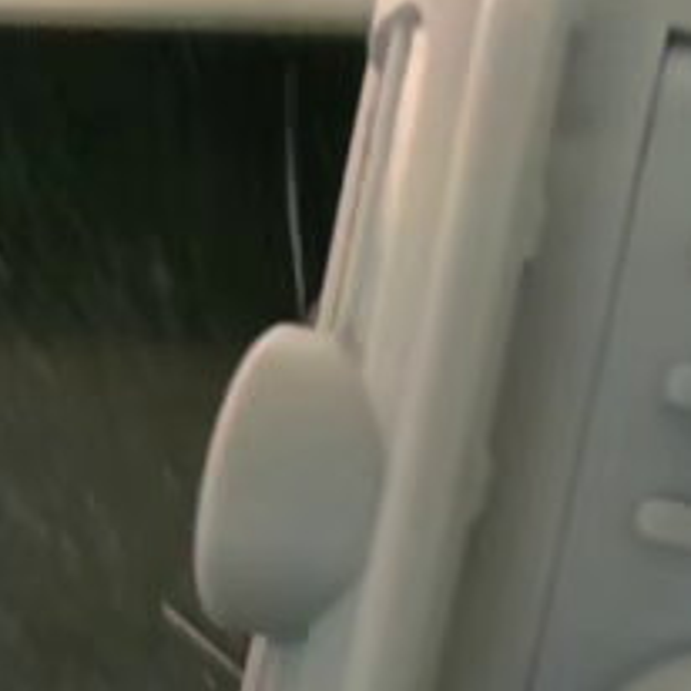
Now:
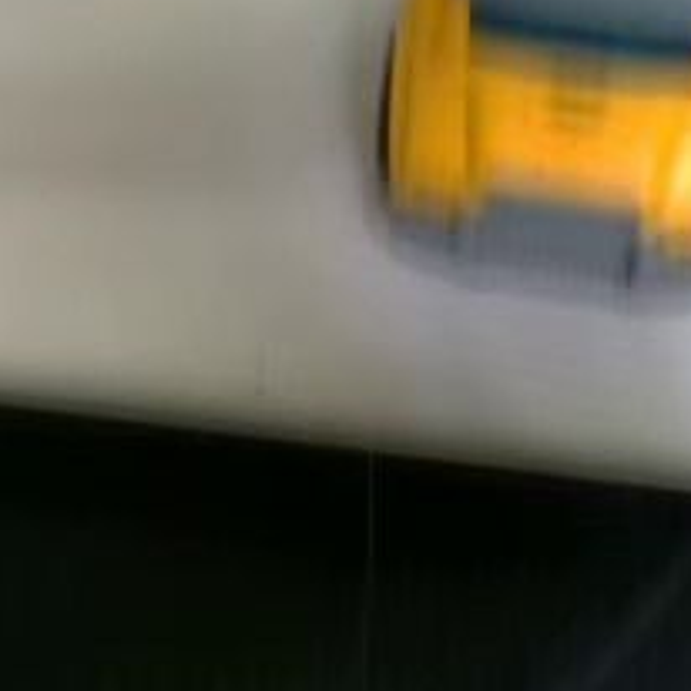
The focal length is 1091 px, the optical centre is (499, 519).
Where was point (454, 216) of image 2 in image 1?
out of view
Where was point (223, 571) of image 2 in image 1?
[102, 385]
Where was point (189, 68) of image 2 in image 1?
out of view
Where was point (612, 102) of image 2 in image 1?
out of view
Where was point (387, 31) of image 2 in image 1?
out of view
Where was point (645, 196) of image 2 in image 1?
out of view
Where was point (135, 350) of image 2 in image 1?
out of view
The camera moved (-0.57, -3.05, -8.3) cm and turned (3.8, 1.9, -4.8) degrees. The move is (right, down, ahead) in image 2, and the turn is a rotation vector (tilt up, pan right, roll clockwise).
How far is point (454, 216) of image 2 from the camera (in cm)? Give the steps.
In image 1: out of view, so can't triangulate
Depth by eye: about 16.5 cm
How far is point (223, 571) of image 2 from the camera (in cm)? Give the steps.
In image 1: (102, 385)
Lens distortion: small
Corrected for the turn = (102, 385) rotated by (-3.8, -1.9, 4.8) degrees = (73, 422)
Disparity in x = 73 - 223 = -150 px
Pixels from centre = 73 - 499 = -426 px
Depth = (focal length * move right - pixels from centre * move ahead) / disparity = (1091 * (-0.57) - (-426) * (-8.3)) / (-150) = (-621.87 - 3535.8) / (-150) = -4157.67 / (-150) = 27.7 cm
